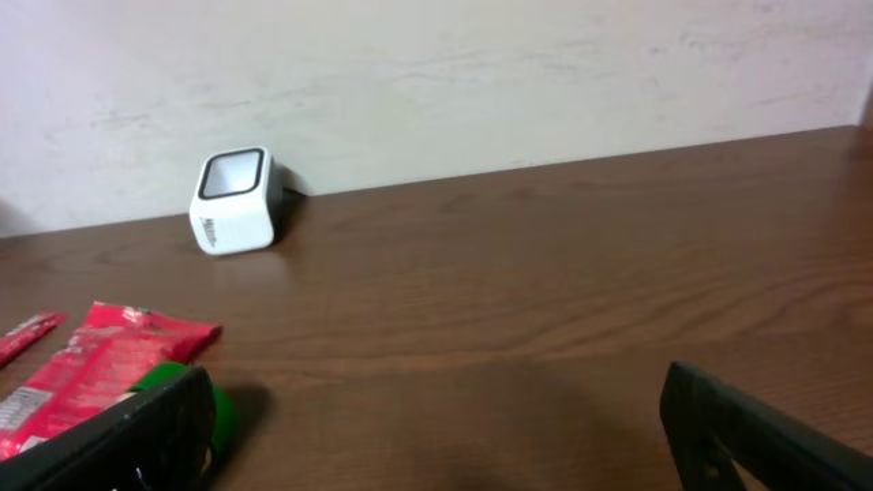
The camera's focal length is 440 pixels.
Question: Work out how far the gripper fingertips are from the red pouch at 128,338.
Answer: 34.9 cm.

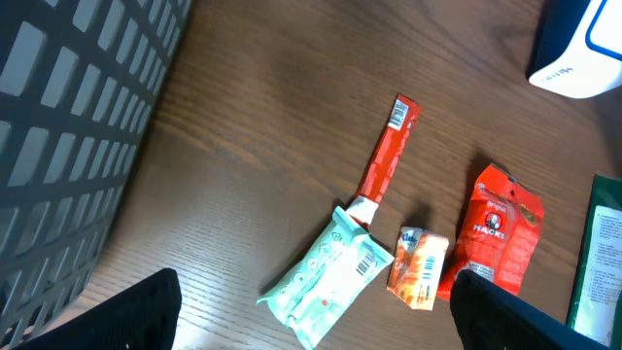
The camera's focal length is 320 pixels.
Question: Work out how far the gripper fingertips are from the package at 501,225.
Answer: 31.1 cm.

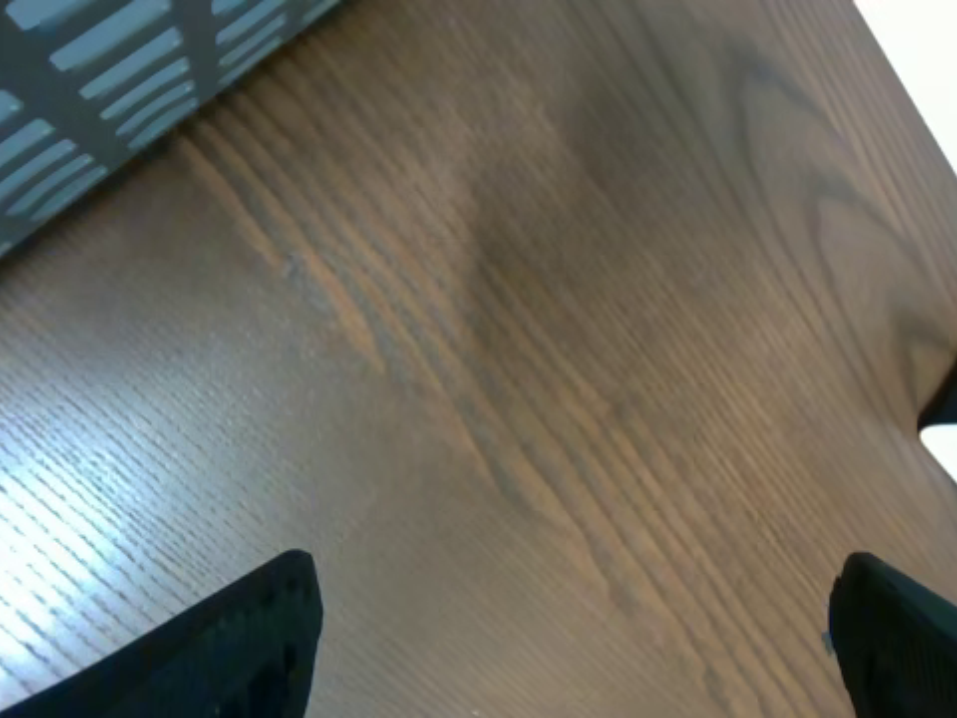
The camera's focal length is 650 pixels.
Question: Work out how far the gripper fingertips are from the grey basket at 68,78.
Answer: 14.6 cm.

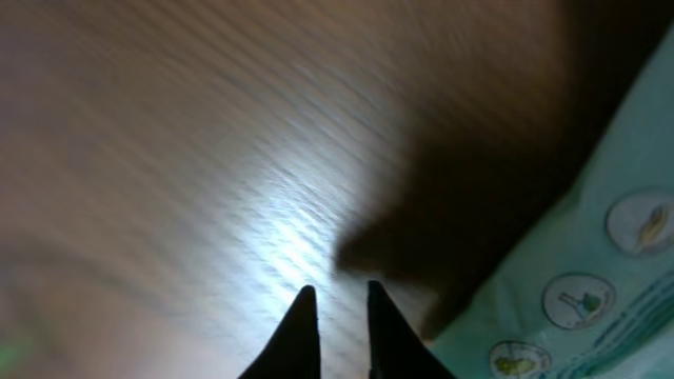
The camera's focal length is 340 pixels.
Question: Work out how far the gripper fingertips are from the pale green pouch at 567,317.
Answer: 6.1 cm.

